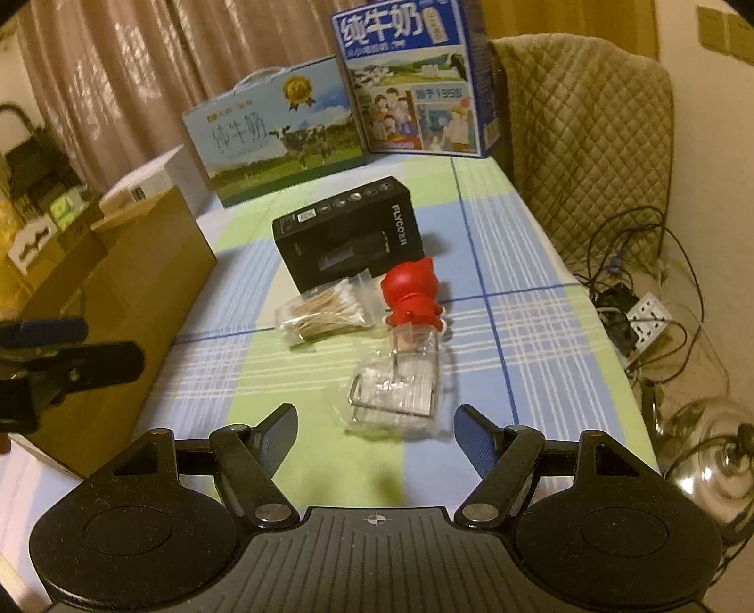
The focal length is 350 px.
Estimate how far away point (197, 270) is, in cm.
40.6
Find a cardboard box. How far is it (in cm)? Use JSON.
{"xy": [417, 60], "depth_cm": 40.7}
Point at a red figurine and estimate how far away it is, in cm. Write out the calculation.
Pixel: (409, 286)
Edge pixels: (386, 301), (437, 294)
Size in the image = √((437 − 386)² + (301 − 294)²) = 51 px
Actual size ≈ 4.2 cm
Distance = focal length × actual size / size in the image = 350 × 4.2 / 51 = 28.8 cm
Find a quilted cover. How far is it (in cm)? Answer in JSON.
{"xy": [590, 107], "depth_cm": 47.0}
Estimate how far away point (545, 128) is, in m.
0.509
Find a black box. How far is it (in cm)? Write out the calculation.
Pixel: (359, 228)
Edge pixels: (284, 261), (413, 215)
Size in the image = √((413 − 284)² + (261 − 215)²) = 137 px
Actual size ≈ 12.4 cm
Distance = focal length × actual size / size in the image = 350 × 12.4 / 137 = 31.7 cm
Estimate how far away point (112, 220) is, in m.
0.389
